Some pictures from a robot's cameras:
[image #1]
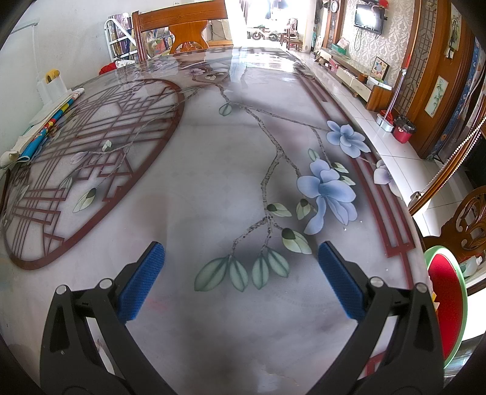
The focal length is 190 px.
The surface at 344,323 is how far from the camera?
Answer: 8.2 centimeters
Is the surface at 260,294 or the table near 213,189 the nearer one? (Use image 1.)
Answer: the surface at 260,294
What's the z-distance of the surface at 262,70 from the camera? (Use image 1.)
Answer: 31.5 centimeters
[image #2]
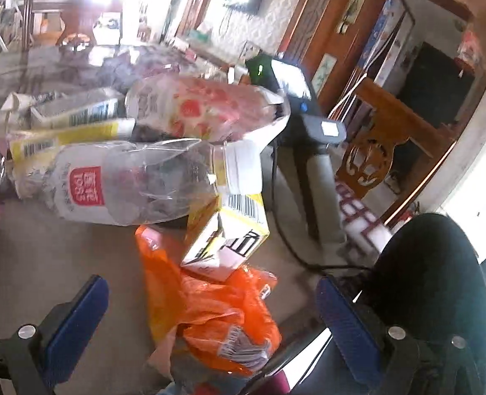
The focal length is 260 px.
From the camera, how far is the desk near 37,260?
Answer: 14.0 centimeters
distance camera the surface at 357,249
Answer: 29.5 centimeters
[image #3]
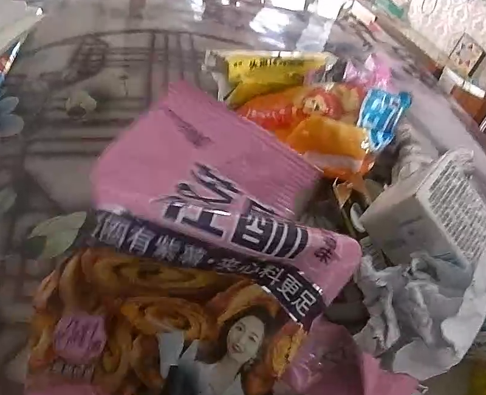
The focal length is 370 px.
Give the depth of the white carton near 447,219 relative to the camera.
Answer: 14.9 centimeters
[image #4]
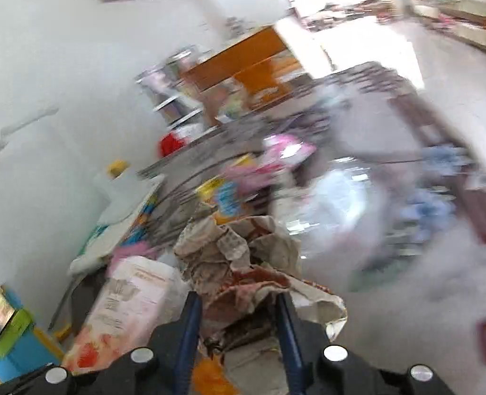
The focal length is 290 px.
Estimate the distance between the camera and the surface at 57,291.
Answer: 61.6 centimeters
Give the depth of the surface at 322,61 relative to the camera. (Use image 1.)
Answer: 261.8 centimeters
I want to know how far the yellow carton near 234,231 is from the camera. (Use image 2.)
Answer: 13.9 centimeters
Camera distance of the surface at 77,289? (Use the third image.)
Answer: 10.8 centimeters
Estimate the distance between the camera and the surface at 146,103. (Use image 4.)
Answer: 124.9 centimeters
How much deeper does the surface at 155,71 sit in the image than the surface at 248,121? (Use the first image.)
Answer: 14.9 centimeters
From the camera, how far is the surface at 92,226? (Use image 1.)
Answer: 12.0 centimeters
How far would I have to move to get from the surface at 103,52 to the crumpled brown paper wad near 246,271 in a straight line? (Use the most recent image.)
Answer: 135.1 centimeters
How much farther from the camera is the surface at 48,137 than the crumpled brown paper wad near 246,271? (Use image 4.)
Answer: 61.5 centimeters
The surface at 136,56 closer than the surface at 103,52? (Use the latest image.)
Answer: no
